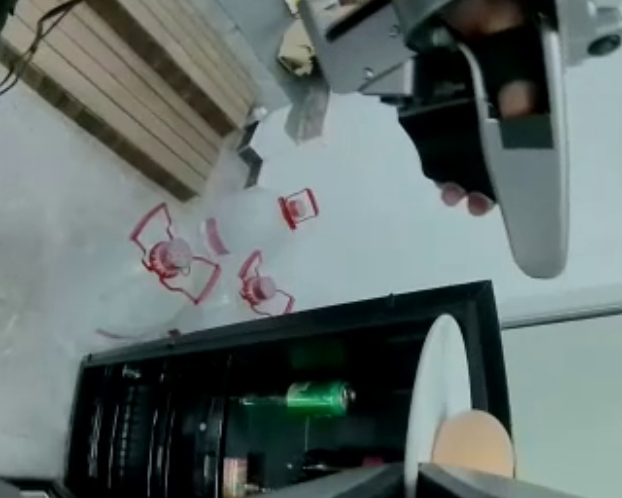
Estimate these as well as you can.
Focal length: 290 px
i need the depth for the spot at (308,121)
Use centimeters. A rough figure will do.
The distance between the lens and the spot at (308,121) is 170 centimeters.
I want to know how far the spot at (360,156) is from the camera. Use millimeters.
Relative to the camera, the spot at (360,156) sits at a depth of 1302 millimeters.
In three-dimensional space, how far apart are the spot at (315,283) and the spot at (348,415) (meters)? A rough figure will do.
The spot at (315,283) and the spot at (348,415) are 0.60 meters apart.
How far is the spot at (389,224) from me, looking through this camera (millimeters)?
Measured from the camera, the spot at (389,224) is 1027 millimeters away.
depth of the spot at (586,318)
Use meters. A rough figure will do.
In this image, the depth of the spot at (586,318) is roughly 0.62 meters.
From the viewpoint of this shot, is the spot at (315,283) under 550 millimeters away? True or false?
false
